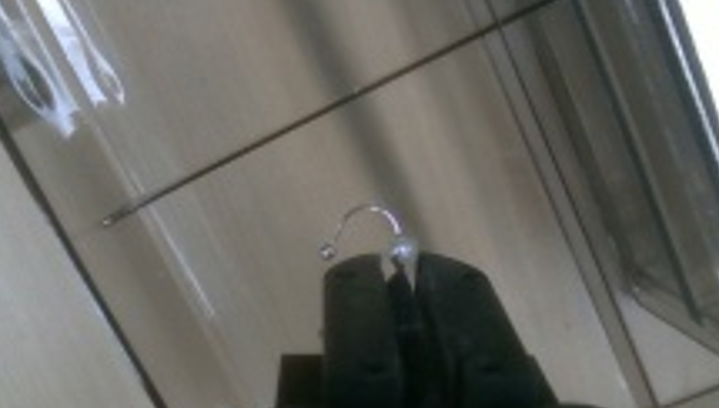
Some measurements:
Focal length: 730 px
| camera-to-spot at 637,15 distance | 18.8 cm |
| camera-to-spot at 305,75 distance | 18.6 cm |
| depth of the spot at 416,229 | 19.5 cm |
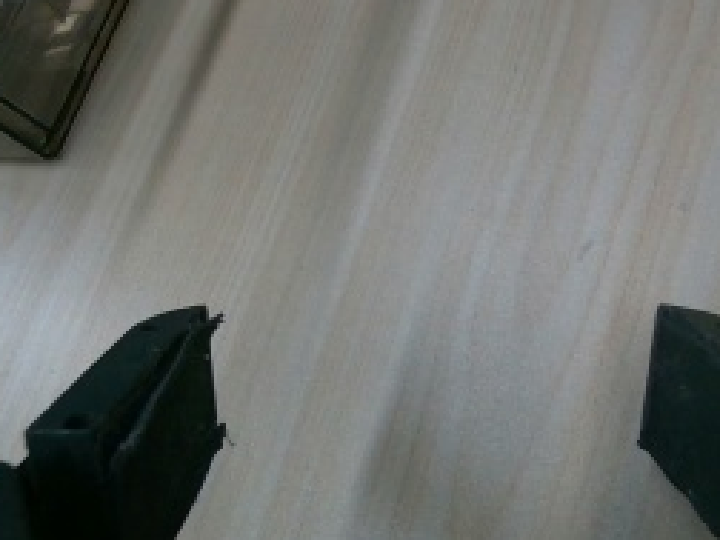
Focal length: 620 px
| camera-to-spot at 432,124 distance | 16.2 cm |
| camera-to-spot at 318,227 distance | 16.6 cm |
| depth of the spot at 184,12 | 22.8 cm |
